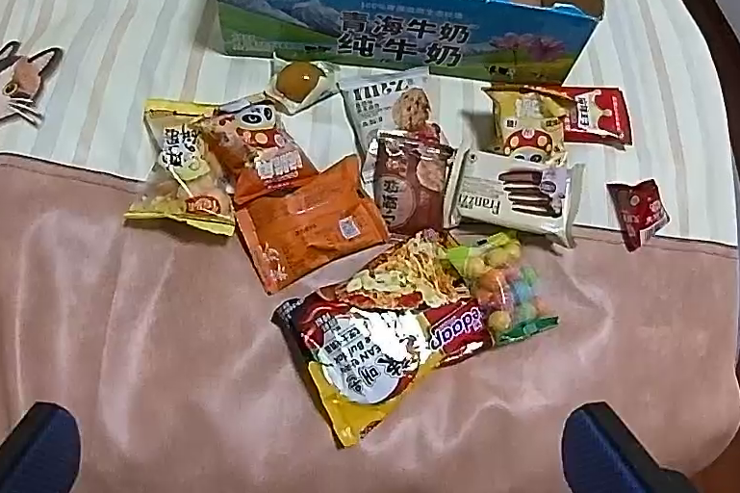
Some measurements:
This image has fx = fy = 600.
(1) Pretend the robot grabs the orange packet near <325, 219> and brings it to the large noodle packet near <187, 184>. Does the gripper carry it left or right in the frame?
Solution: Left.
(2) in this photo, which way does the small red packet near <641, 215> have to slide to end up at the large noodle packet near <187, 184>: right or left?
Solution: Left.
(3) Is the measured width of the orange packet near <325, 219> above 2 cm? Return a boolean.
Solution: True
